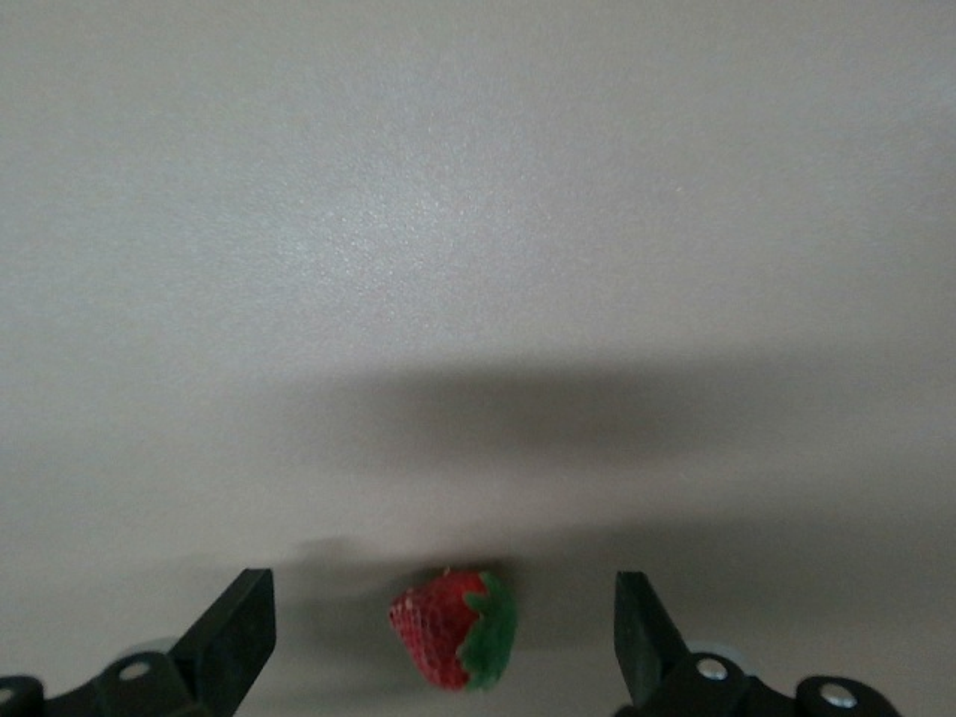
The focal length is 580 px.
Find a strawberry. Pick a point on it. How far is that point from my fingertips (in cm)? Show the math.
Where the fingertips would meet: pixel (446, 583), depth ≈ 16.4 cm
Strawberry: pixel (454, 628), depth ≈ 15.5 cm
Ahead = object depth − fingertip depth = 15.5 − 16.4 = -0.9 cm
Right of the fingertips ≈ 0.3 cm
Down from the fingertips ≈ 0.9 cm
Total distance = √(ahead² + right² + down²) = √((-0.9)² + 0.3² + 0.9²) = 1.3 cm
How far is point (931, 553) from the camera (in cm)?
17.6
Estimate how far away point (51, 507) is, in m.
0.174
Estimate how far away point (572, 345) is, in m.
0.171
